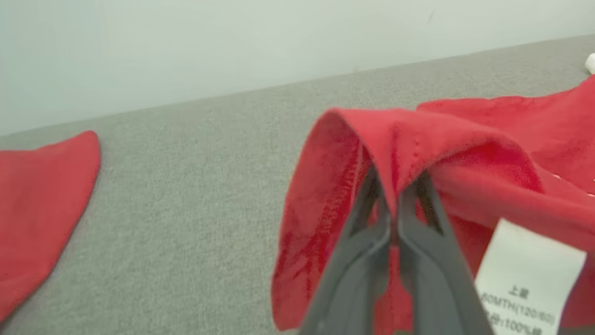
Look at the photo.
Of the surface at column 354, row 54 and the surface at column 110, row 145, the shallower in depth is the surface at column 110, row 145.
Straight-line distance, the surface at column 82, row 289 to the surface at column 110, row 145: 14.1cm.
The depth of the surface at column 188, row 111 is 38.0cm.
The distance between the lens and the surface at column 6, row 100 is 53.2cm.
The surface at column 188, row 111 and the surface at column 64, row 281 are 17.5cm apart.
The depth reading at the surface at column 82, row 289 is 23.6cm.
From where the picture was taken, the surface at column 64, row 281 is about 24.2cm away.
